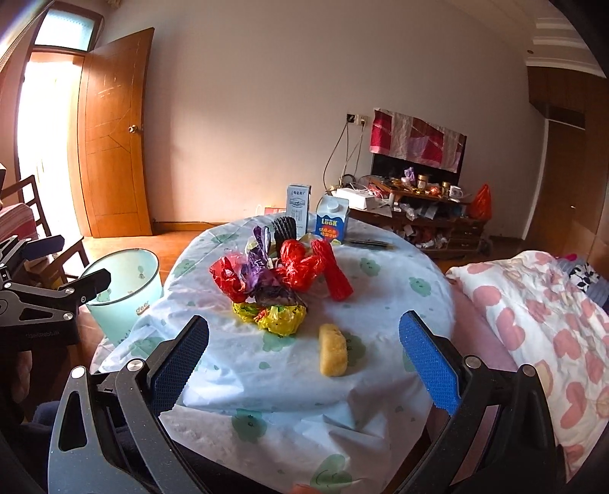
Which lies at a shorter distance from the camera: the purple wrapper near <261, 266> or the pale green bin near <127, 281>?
the purple wrapper

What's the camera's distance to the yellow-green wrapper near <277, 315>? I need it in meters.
0.286 meters

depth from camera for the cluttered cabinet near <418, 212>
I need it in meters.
1.683 meters

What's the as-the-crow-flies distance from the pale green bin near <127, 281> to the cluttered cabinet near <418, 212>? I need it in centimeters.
187.0 centimeters

